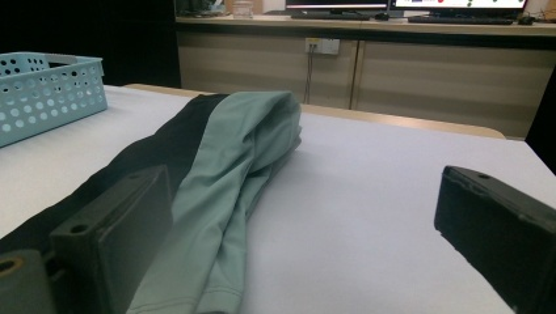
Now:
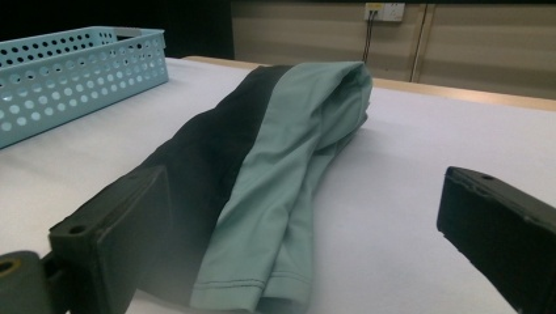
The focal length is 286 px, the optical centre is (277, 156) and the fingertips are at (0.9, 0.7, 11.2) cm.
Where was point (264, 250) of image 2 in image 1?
[198, 268]
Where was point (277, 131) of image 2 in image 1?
[213, 155]
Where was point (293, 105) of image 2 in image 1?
[227, 130]
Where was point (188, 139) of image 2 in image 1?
[124, 165]
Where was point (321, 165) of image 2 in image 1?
[256, 186]
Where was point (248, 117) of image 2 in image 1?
[185, 142]
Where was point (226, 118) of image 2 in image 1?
[163, 144]
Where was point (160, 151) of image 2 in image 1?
[93, 178]
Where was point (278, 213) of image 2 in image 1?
[212, 233]
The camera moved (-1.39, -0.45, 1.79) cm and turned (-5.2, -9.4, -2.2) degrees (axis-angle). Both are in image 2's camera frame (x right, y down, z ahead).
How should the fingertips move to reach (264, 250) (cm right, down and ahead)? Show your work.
Match in image 1: (198, 268)
Lens distortion: small
Corrected for the turn = (198, 268) rotated by (5.2, 9.4, 2.2) degrees = (245, 234)
Disparity in x = 245 - 264 = -19 px
Pixels from centre = 245 - 277 = -32 px
Depth = (focal length × move right - pixels from centre × move ahead) / disparity = (286 × (-1.39) - (-32) × 1.79) / (-19) = (-397.54 - (-57.28)) / (-19) = -340.26 / (-19) = 17.9 cm
Right of the camera = (x - centre x) × depth / focal length = (264 - 277) × 17.9 / 286 = -0.8 cm
Down from the camera = (y - centre y) × depth / focal length = (250 - 156) × 17.9 / 286 = 5.9 cm
From the fingertips = (right, down, depth) - fingertips = (-0.8, 5.9, 17.9) - (0.9, 0.7, 11.2) = (-1.7, 5.2, 6.7) cm
Would the fingertips close on that exact spot? no
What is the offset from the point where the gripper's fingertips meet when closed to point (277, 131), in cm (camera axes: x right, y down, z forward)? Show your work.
Match in image 1: (213, 155)
Lens distortion: small
Corrected for the turn = (213, 155) rotated by (5.2, 9.4, 2.2) degrees = (261, 128)
Disparity in x = 261 - 277 = -16 px
Pixels from centre = 261 - 277 = -16 px
Depth = (focal length × move right - pixels from centre × move ahead) / disparity = (286 × (-1.39) - (-16) × 1.79) / (-16) = (-397.54 - (-28.64)) / (-16) = -368.9 / (-16) = 23.1 cm
Right of the camera = (x - centre x) × depth / focal length = (277 - 277) × 23.1 / 286 = 0.0 cm
Down from the camera = (y - centre y) × depth / focal length = (131 - 156) × 23.1 / 286 = -2.0 cm
From the fingertips = (right, down, depth) - fingertips = (0.0, -2.0, 23.1) - (0.9, 0.7, 11.2) = (-0.9, -2.7, 11.9) cm
Would the fingertips close on that exact spot? no
